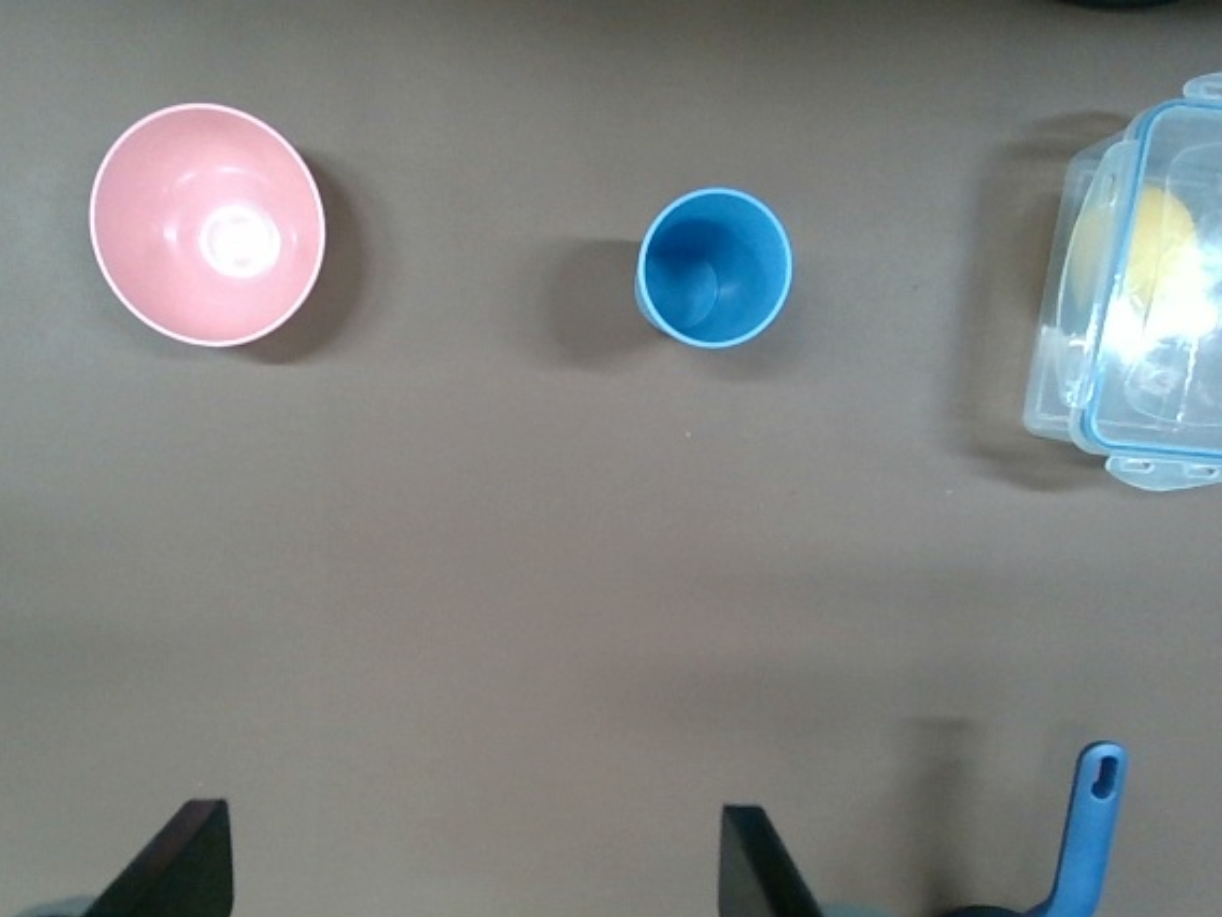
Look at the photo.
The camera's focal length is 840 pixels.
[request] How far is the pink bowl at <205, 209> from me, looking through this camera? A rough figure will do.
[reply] 0.52 metres
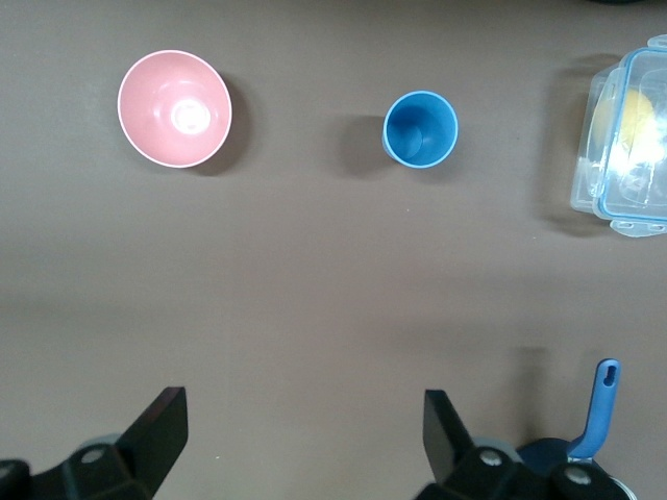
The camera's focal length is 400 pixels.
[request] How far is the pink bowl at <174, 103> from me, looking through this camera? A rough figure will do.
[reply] 0.52 metres
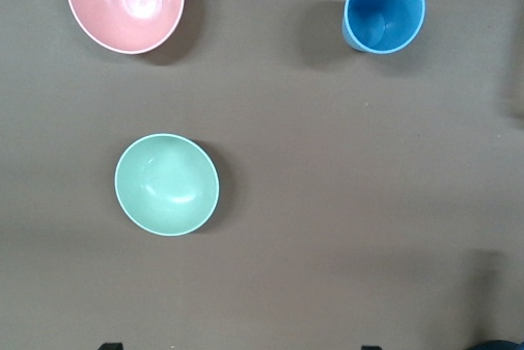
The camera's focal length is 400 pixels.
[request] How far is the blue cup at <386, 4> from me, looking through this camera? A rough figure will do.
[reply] 0.48 metres
